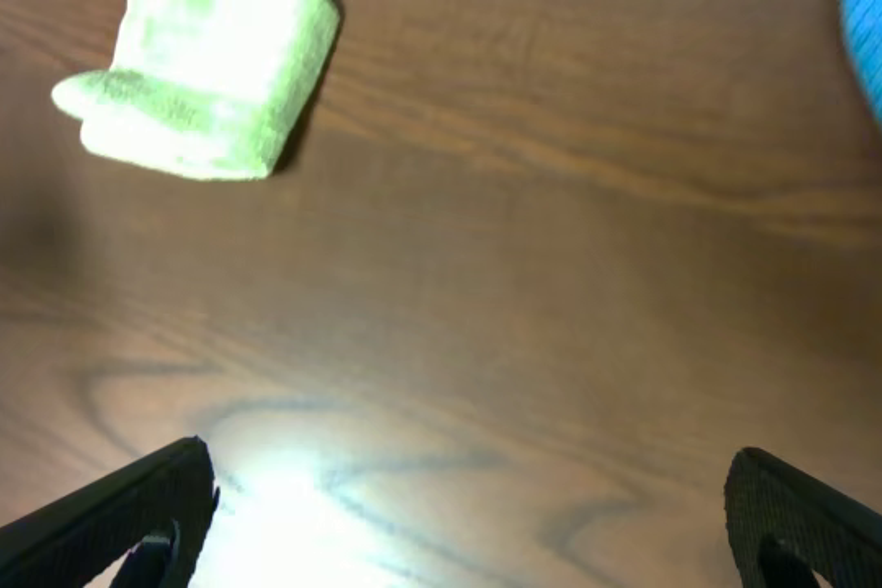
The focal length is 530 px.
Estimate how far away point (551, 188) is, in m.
0.35
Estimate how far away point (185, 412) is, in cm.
34.4
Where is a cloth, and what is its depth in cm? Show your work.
Position in the image: (188, 111)
Endpoints: (54, 89), (312, 89)
Span in the image = 312 − 54 = 258 px
True span ≈ 16.4 cm
Depth = focal length × true span / span in the image = 530 × 16.4 / 258 = 33.7 cm
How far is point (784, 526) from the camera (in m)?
0.08
